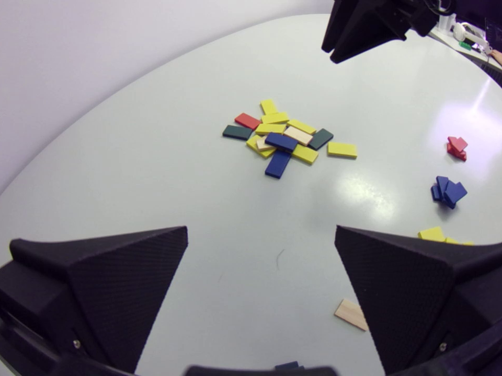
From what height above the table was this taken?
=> The camera is at 244 mm.
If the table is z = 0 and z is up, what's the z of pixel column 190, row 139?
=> It's 0 mm up.
